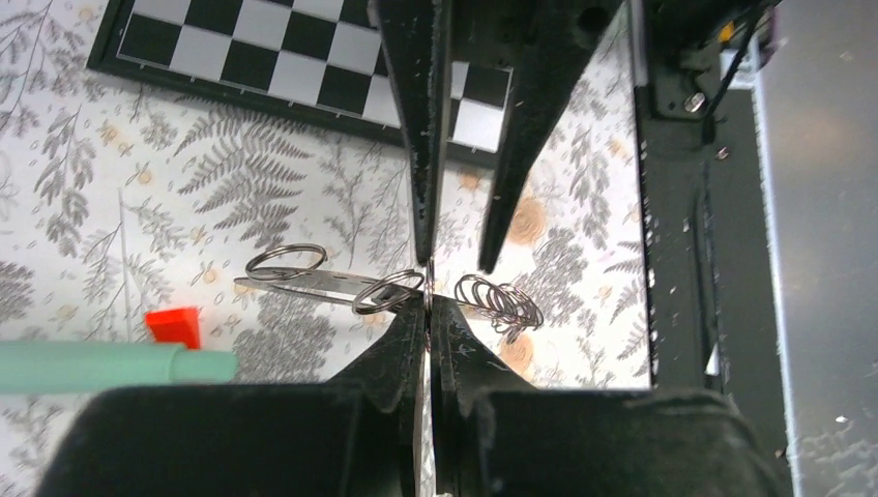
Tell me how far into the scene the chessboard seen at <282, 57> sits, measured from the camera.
~13.2 inches
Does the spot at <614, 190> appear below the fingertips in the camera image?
no
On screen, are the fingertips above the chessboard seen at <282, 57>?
no
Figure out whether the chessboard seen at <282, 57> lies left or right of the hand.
left
